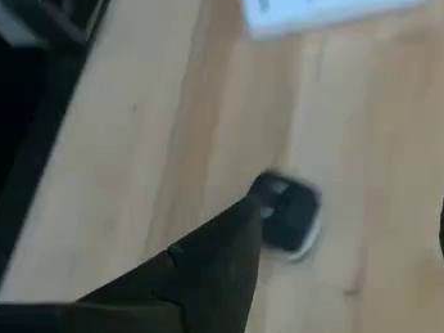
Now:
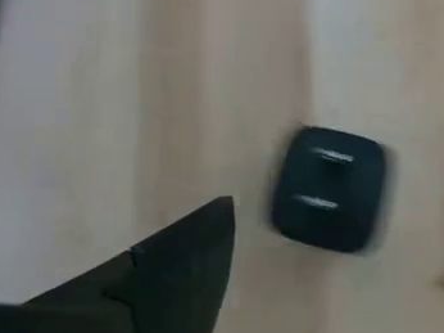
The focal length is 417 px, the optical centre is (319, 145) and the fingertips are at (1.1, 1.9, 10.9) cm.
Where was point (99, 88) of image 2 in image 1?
[145, 128]
